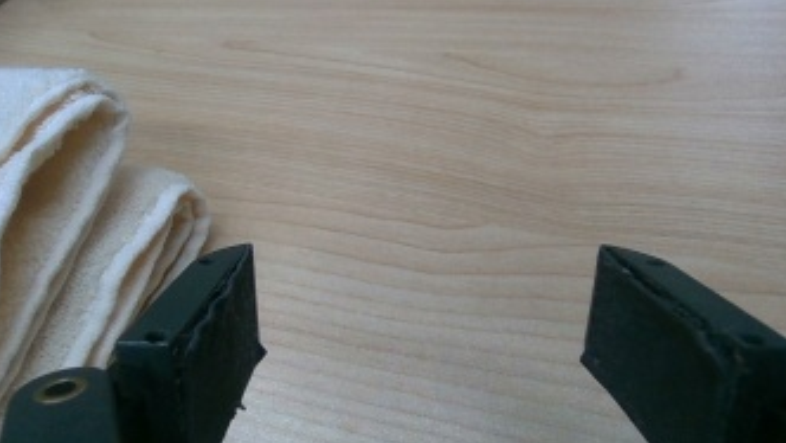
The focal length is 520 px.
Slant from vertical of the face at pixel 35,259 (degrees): 51 degrees
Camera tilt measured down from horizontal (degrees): 50 degrees
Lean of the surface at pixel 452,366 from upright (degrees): 90 degrees
